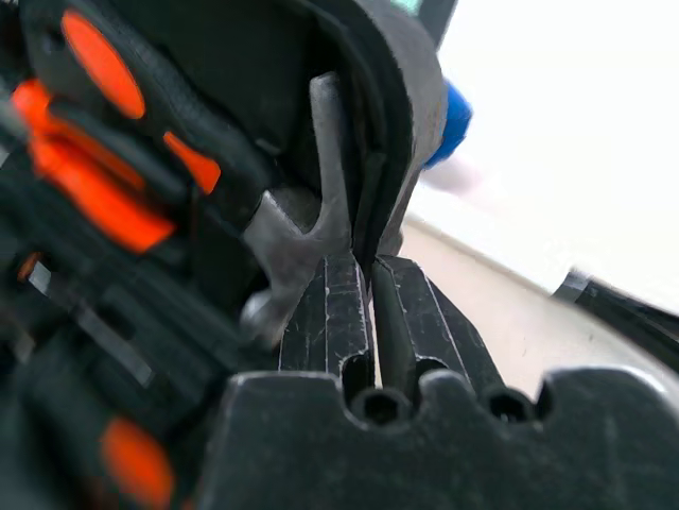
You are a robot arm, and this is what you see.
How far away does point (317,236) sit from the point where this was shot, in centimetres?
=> About 11.7 centimetres
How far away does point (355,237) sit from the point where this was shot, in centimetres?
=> About 11.1 centimetres
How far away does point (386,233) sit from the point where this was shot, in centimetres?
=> About 10.9 centimetres
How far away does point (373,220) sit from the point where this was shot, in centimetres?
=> About 10.5 centimetres
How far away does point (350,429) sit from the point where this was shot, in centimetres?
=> About 5.5 centimetres
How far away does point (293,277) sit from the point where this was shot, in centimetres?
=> About 13.3 centimetres
